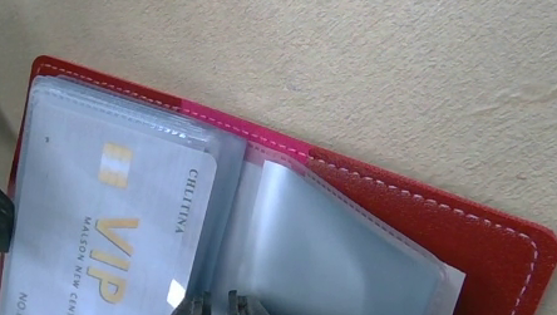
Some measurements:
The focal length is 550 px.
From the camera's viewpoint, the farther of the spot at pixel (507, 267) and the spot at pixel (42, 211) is the spot at pixel (42, 211).
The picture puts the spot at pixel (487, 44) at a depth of 5 in.
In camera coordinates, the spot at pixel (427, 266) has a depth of 5 in.
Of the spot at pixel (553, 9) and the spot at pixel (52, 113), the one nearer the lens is the spot at pixel (553, 9).
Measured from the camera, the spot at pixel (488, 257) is 5 in away.
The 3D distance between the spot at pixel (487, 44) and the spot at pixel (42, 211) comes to 5 in.
